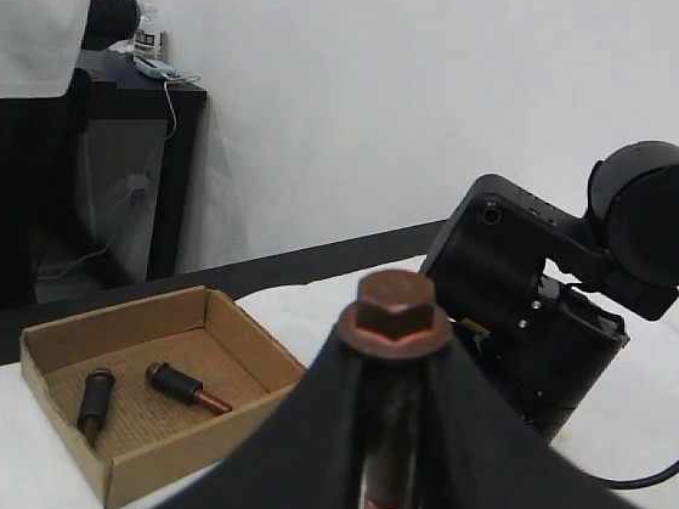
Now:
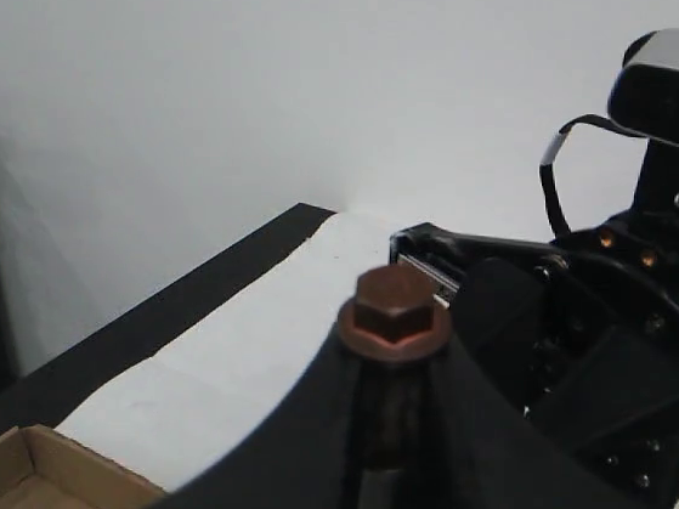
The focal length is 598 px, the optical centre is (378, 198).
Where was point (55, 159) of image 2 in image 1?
[260, 141]
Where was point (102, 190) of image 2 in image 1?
[289, 174]
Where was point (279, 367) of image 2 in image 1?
hidden
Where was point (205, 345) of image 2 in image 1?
[345, 291]
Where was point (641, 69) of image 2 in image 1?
moved
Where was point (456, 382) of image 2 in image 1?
on the gripper
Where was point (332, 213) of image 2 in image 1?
hidden
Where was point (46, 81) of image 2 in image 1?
[274, 77]
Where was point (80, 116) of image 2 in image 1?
[291, 109]
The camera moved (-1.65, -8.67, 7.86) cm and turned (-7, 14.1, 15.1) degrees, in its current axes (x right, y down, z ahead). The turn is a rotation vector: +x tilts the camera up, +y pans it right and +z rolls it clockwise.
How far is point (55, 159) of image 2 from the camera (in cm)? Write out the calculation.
In image 1: (260, 141)
Lens distortion: small
Corrected for the turn = (260, 141) rotated by (7, -14.1, -15.1) degrees = (71, 115)
Disparity in y = 115 − 159 = -44 px
Pixels from centre = 115 − 198 = -83 px
Depth = (focal length × move down − pixels from centre × move ahead) ÷ disparity = (598 × (-8.67) − (-83) × 7.86) ÷ (-44) = (-5184.66 − (-652.38)) ÷ (-44) = -4532.28 ÷ (-44) = 103.0 cm
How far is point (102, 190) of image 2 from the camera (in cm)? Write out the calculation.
In image 1: (289, 174)
Lens distortion: small
Corrected for the turn = (289, 174) rotated by (7, -14.1, -15.1) degrees = (116, 143)
Disparity in y = 143 − 190 = -47 px
Pixels from centre = 143 − 198 = -55 px
Depth = (focal length × move down − pixels from centre × move ahead) ÷ disparity = (598 × (-8.67) − (-55) × 7.86) ÷ (-47) = (-5184.66 − (-432.3)) ÷ (-47) = -4752.36 ÷ (-47) = 101.1 cm
